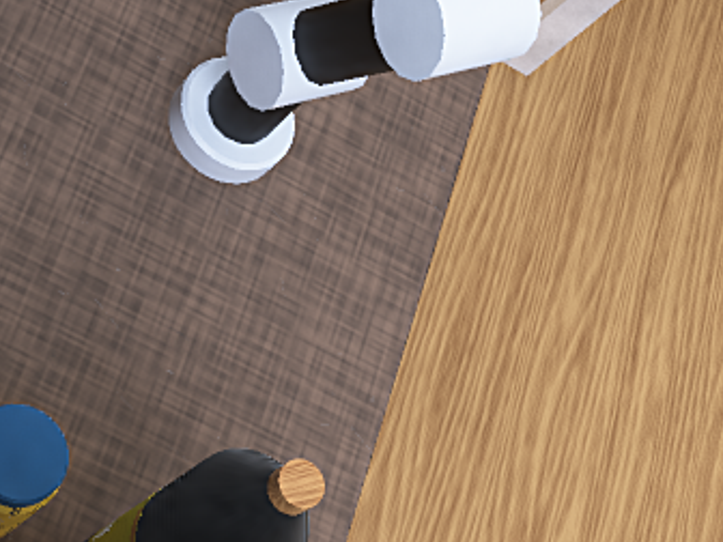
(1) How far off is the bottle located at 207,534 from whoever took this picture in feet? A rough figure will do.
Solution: ~4 ft
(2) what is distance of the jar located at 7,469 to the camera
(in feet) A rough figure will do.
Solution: ~4 ft
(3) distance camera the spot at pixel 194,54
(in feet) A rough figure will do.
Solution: ~5 ft
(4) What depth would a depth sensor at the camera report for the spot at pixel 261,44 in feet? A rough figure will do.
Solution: ~5 ft
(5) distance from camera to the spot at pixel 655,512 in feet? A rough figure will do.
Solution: ~8 ft
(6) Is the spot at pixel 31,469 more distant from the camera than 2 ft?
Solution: yes
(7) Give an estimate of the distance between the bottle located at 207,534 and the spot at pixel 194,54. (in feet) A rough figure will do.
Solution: ~2 ft
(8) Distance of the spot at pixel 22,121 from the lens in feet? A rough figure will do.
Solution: ~5 ft
